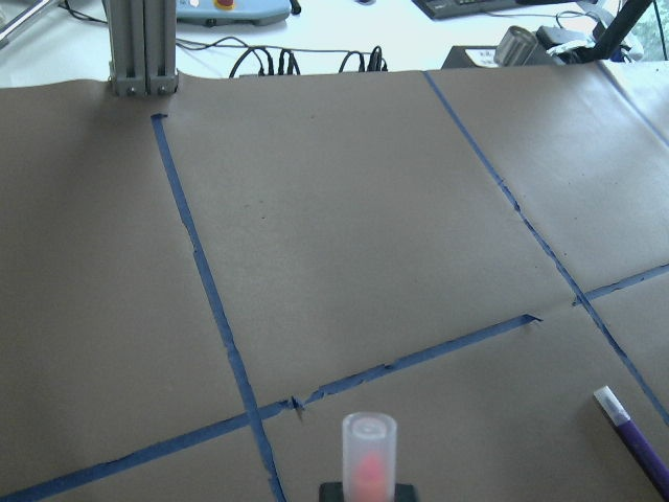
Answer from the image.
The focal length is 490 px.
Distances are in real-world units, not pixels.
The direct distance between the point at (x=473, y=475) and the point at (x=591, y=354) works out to 20.7 centimeters.
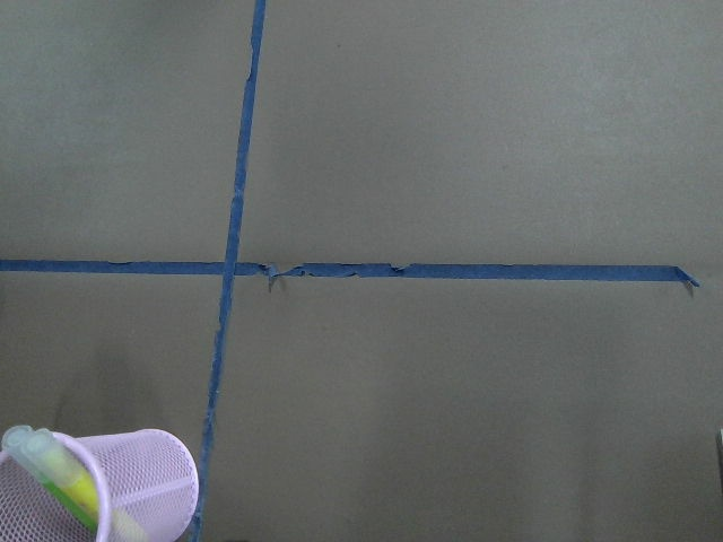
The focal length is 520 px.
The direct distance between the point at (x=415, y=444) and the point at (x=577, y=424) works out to 10.2 centimeters.
